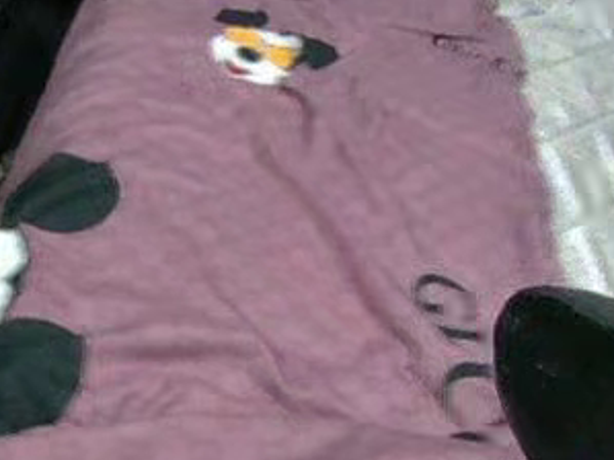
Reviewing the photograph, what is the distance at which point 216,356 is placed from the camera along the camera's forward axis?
498 millimetres

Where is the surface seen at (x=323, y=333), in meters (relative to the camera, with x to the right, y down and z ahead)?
(0.010, 0.067, 0.543)

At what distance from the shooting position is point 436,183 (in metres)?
0.697

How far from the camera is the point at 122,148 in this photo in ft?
2.108

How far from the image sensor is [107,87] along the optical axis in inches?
27.94

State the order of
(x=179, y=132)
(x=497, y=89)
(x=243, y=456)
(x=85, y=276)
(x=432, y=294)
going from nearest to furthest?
(x=243, y=456) → (x=85, y=276) → (x=432, y=294) → (x=179, y=132) → (x=497, y=89)

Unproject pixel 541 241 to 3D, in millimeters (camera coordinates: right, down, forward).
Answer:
(177, 9, 668)

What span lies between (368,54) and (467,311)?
13.96 inches

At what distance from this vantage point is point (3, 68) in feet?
3.553

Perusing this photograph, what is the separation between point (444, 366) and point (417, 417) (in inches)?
1.67

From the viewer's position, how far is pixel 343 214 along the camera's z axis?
64.2cm

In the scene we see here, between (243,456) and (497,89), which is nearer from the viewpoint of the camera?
(243,456)

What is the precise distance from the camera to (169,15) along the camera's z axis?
828 millimetres

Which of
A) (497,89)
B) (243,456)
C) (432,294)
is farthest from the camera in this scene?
(497,89)

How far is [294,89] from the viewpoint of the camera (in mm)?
774

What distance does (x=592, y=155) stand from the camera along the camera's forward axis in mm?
851

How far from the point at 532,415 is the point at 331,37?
0.793 metres

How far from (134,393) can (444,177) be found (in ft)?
1.150

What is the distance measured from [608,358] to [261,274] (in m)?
0.488

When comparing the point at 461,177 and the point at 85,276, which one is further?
the point at 461,177

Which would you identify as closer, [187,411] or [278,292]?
[187,411]

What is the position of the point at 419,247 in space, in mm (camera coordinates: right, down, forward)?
(81, 13, 630)

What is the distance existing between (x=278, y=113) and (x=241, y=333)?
0.913 ft
